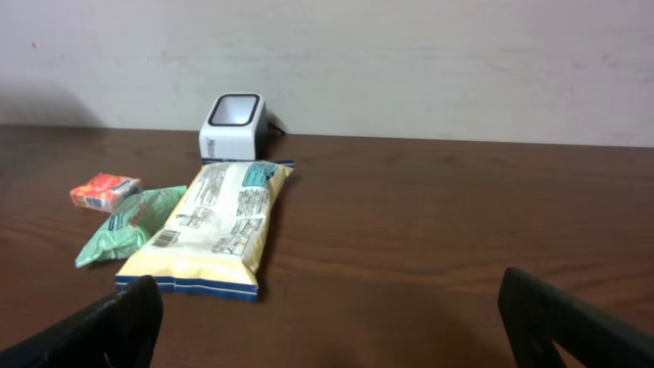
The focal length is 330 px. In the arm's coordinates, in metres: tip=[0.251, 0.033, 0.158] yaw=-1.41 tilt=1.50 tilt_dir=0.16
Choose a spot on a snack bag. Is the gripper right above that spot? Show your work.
Snack bag: pixel (200, 256)
Where the gripper would land: below the picture
Gap right in the picture ≈ -0.117 m
Gap up in the picture ≈ 0.161 m
Picture right, in the arm's axes = (cos(yaw), sin(yaw)) = (cos(-1.41), sin(-1.41)) = (0.160, -0.987)
Picture up, in the arm's axes = (-sin(yaw), cos(yaw)) = (0.987, 0.160)
Move = gap right × picture right + gap up × picture up = -0.117 × (0.160, -0.987) + 0.161 × (0.987, 0.160) = (0.140, 0.141) m
Target = tip + move = (0.251, 0.033) + (0.140, 0.141) = (0.391, 0.174) m
Distance to move = √(0.140² + 0.141²) = 0.199 m
Lined up (within 0.02 m)? 0.199 ≥ 0.02, so no
